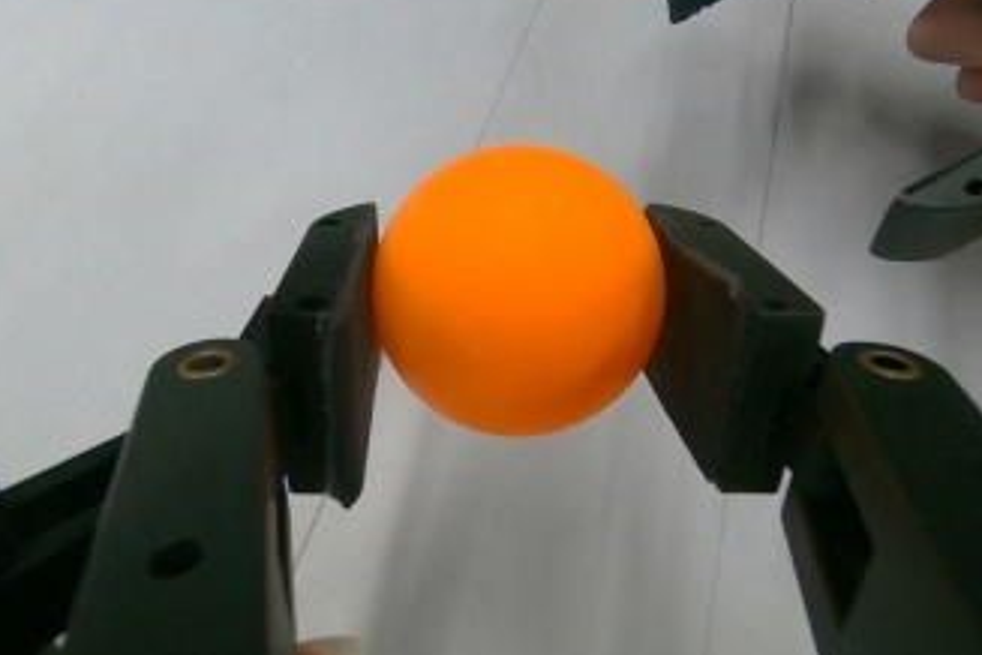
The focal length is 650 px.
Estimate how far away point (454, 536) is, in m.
0.150
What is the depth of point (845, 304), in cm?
19.6
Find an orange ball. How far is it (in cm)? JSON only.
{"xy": [518, 262], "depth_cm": 7.0}
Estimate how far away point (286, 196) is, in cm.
18.6
